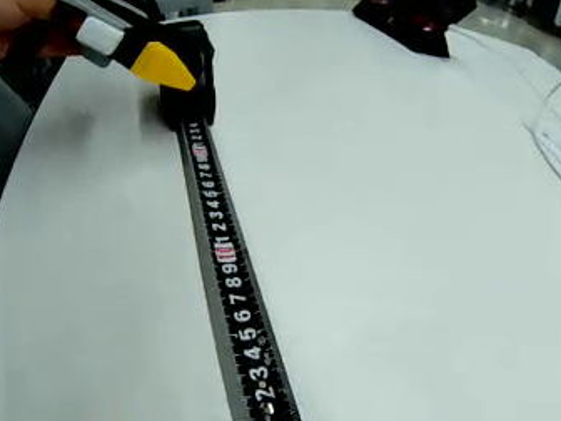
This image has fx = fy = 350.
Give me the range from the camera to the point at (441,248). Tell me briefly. From the viewpoint of this photo, the point at (441,248) is 8.3 in away.
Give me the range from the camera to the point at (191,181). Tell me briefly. From the viewpoint of this photo, the point at (191,181) is 9.2 in away.
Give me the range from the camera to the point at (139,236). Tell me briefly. From the viewpoint of this photo, the point at (139,236) is 8.0 in away.
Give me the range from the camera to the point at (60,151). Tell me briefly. From the viewpoint of this photo, the point at (60,151) is 10.3 in away.
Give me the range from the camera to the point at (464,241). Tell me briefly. From the viewpoint of this photo, the point at (464,241) is 8.5 in away.
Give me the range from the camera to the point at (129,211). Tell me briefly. From the viewpoint of this photo, the point at (129,211) is 8.5 in away.
